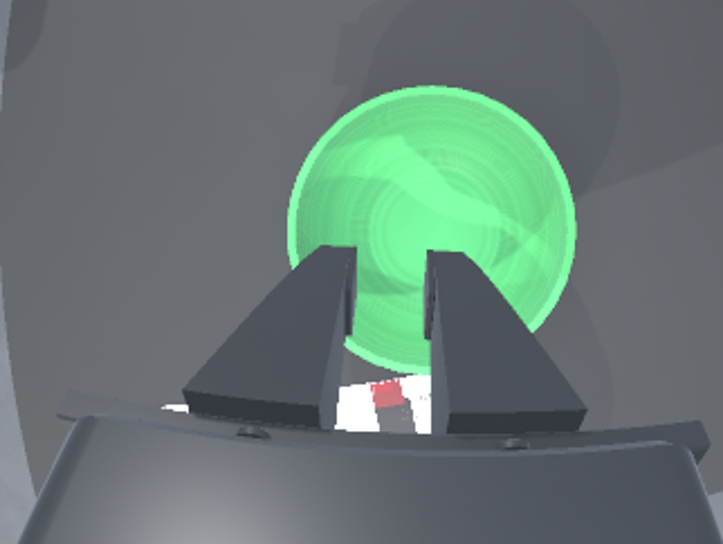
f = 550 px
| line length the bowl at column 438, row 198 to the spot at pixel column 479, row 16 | 3.4 inches |
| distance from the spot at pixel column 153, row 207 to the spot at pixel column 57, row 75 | 4.1 inches |
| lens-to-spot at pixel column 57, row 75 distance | 10.4 inches |
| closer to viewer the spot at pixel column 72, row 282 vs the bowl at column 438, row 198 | the bowl at column 438, row 198 |
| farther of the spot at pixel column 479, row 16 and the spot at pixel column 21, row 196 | the spot at pixel column 21, row 196 |
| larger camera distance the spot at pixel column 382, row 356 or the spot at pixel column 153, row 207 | the spot at pixel column 153, row 207 |
